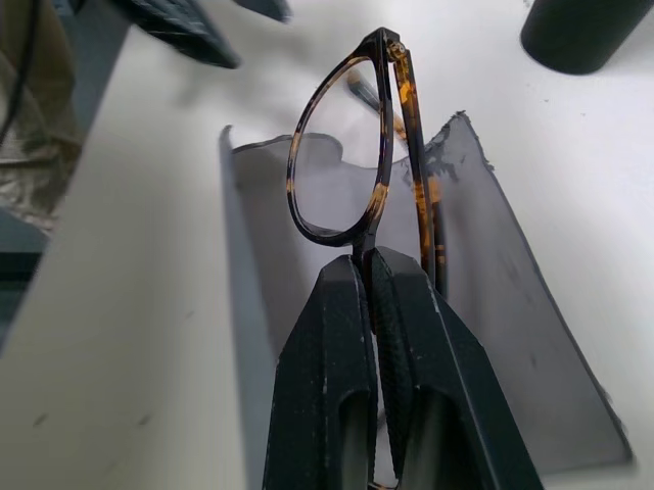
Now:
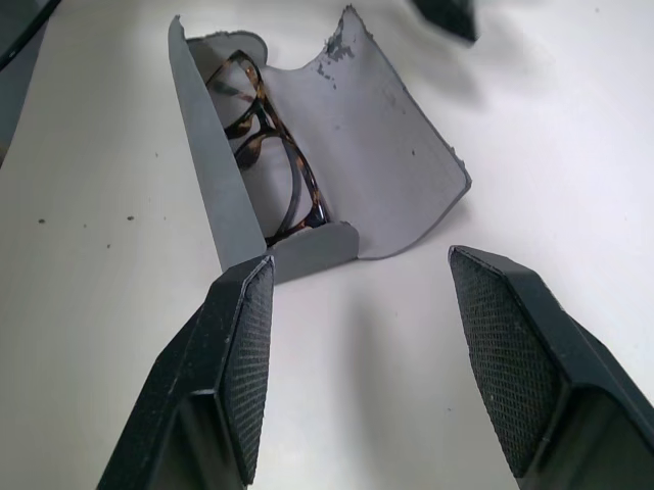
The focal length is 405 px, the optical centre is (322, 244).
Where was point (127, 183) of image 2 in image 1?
[153, 338]
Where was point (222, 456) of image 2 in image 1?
on the gripper
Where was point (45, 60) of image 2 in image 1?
[90, 149]
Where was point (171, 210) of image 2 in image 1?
[199, 387]
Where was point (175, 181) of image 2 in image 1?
[210, 338]
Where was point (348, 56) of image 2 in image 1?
[444, 161]
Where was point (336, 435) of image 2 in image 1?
out of view
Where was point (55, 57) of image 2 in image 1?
[101, 145]
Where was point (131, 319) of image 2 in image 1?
out of view
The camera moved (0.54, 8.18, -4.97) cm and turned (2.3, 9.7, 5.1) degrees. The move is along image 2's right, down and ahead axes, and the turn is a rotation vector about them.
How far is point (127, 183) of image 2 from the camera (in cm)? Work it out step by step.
Match in image 1: (153, 338)
Lens distortion: small
With the camera's turn undone = (153, 338) rotated by (-2.3, -9.7, -5.1) degrees = (74, 384)
Shift in y = 384 - 183 = 201 px
Pixels from centre = 384 - 244 = 140 px
Depth = (focal length * move down - pixels from centre * move ahead) / shift = (405 * 8.18 - 140 * (-4.97)) / 201 = (3312.9 - (-695.8)) / 201 = 4008.7 / 201 = 19.9 cm
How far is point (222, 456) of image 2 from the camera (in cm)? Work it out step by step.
Match in image 1: it moves with the camera, so can't triangulate
Estimated depth: about 6.5 cm
